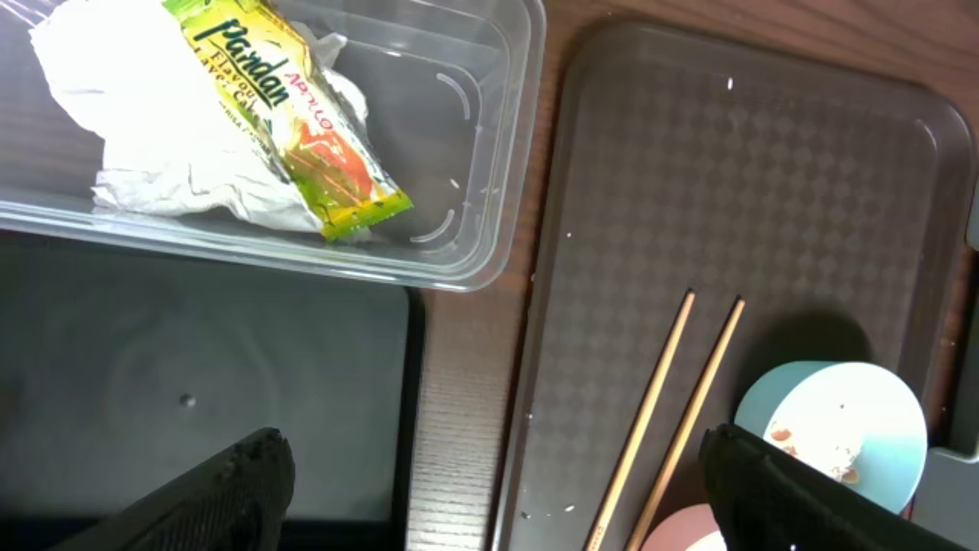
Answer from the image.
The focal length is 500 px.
If I flick the light blue bowl at 803,384 sideways toward whichever left-or-right border of the image is closest, does it go right or left?

right

Relative to the light blue bowl at 803,384, is the camera's pointing error a rightward one?

no

